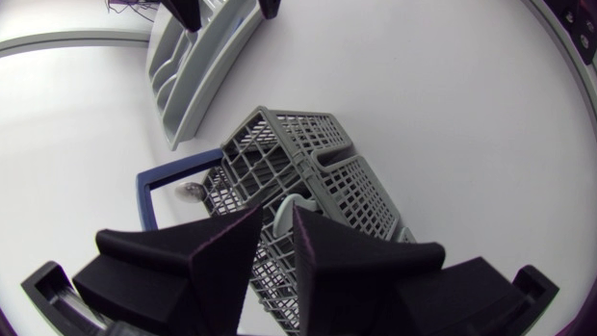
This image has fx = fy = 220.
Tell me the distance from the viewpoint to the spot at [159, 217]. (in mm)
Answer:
580 mm.
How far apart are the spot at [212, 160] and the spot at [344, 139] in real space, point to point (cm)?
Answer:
13.8 cm.
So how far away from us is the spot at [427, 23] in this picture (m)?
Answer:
0.165 m.
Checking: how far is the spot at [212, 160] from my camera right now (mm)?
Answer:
182 mm.
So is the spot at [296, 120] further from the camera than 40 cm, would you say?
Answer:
No.
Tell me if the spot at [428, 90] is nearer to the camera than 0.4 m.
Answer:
Yes.
